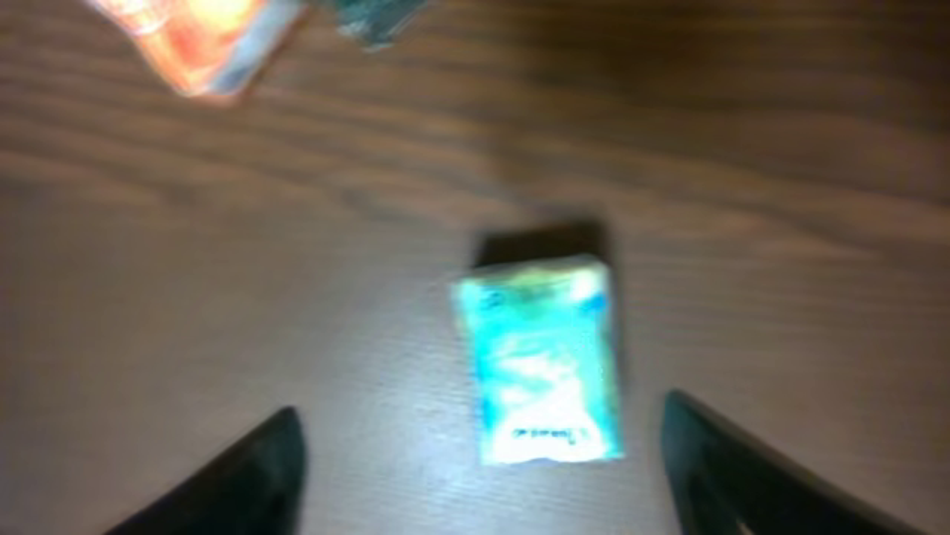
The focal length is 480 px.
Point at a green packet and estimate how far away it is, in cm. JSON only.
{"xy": [532, 305], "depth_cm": 16.7}
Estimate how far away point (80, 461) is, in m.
0.242
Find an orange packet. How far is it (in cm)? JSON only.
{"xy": [205, 42], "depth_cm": 16.8}
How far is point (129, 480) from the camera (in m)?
0.240
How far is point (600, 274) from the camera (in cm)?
16.5
